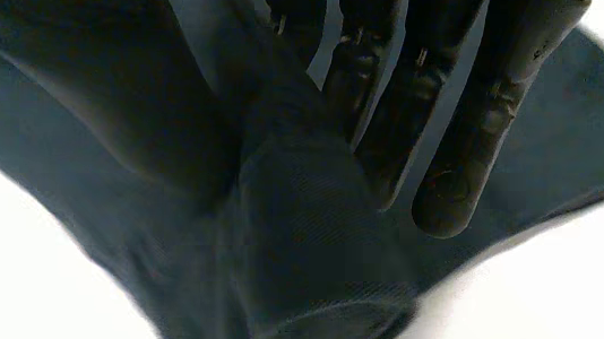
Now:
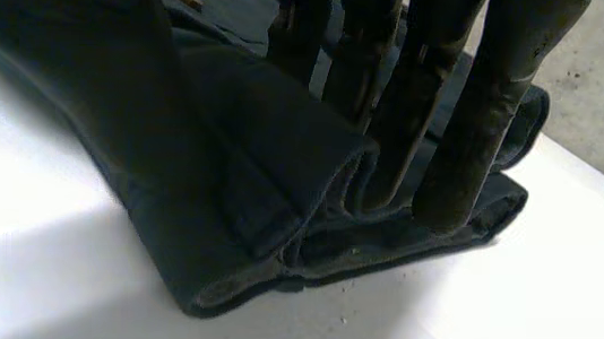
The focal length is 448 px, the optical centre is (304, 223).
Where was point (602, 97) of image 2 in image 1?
out of view
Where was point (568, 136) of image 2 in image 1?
out of view
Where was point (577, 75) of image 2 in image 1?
out of view
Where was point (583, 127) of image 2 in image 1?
out of view
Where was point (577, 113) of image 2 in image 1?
out of view
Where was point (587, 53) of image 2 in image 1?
out of view
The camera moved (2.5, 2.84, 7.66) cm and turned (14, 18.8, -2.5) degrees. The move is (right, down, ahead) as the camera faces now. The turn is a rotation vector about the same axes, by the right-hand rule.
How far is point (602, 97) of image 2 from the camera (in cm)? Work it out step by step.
In image 1: out of view, so can't triangulate
Depth ~ 54.3 cm
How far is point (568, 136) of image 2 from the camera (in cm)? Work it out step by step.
In image 1: out of view, so can't triangulate
Depth ~ 57.3 cm
